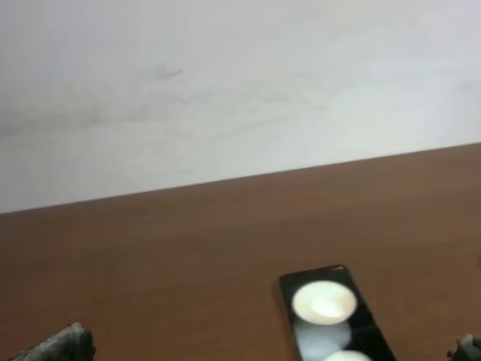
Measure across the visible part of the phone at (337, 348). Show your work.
Physical size ≈ 6.7 cm
Opposite edges: (300, 359), (382, 337)
Size in the image = √((382 − 300)² + (359 − 337)²) = 85 px
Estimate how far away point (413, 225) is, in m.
0.46
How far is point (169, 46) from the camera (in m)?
0.52
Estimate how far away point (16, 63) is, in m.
0.51
